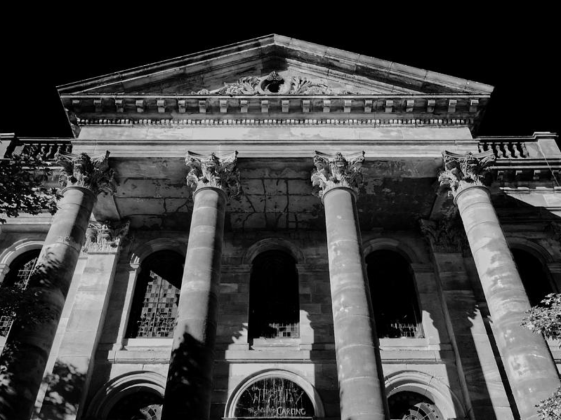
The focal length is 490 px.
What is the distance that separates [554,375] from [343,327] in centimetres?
450

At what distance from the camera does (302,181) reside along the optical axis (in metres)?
16.1

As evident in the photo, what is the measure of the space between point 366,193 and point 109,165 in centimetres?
841

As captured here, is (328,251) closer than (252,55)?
Yes

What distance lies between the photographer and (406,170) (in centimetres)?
1537

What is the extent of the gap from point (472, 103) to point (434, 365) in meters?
8.34

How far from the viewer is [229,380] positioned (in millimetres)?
14473

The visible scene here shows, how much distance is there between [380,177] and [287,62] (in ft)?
17.7

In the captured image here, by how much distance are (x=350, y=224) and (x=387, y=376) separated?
494 centimetres

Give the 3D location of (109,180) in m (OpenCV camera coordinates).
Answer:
(-5.24, -0.91, 14.95)

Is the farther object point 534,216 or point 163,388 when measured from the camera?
point 534,216

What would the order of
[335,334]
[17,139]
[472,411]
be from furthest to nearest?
[17,139] → [472,411] → [335,334]

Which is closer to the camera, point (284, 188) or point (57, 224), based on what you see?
point (57, 224)

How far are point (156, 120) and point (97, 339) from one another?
23.5 feet

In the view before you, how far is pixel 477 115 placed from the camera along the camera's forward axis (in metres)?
16.2

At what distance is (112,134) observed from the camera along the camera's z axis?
15553 millimetres

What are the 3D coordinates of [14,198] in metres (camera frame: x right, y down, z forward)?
(-5.85, -0.26, 10.67)

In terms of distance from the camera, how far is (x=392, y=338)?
51.5 ft

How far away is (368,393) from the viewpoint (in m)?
9.79

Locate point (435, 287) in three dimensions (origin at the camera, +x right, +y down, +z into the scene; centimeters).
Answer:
(522, 262, 1654)

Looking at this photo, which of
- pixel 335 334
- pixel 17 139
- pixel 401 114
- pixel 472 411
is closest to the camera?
pixel 335 334

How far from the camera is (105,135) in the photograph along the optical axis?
15.5 m

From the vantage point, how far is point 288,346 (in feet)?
50.3
